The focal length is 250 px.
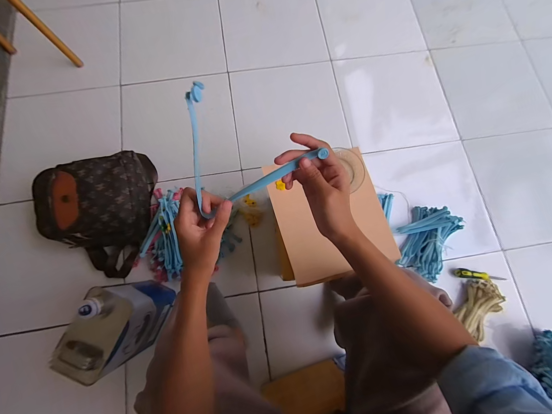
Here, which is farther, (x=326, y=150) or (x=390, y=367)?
(x=390, y=367)

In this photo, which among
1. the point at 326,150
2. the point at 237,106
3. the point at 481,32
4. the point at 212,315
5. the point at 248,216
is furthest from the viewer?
the point at 481,32

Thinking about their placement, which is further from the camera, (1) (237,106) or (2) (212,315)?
(1) (237,106)

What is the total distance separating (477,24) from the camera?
1.04m

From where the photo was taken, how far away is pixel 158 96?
889 millimetres

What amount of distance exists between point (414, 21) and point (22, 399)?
6.196ft

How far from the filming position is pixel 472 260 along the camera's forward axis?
83.7 centimetres

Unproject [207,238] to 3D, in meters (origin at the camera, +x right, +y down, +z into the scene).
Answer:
(-0.084, 0.039, 0.299)

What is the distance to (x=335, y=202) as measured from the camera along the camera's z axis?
28.0cm

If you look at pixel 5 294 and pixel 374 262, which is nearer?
pixel 374 262

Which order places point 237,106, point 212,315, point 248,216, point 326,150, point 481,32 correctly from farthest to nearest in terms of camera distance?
point 481,32, point 237,106, point 248,216, point 212,315, point 326,150

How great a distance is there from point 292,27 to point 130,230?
37.81 inches

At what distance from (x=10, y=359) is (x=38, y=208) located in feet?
1.58

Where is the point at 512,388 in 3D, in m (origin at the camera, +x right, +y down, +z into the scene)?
(0.221, 0.169, 0.229)

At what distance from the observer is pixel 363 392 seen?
15.11 inches

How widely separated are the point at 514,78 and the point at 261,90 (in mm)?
1052

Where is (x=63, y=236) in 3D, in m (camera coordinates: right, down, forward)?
(-0.582, 0.082, 0.671)

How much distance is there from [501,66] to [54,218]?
5.621 ft

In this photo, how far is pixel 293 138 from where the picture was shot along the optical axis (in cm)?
27.8

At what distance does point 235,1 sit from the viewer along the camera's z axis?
3.227ft

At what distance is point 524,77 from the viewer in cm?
96.0

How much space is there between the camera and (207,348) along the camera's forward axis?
12.35 inches

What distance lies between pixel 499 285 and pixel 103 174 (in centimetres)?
120.4
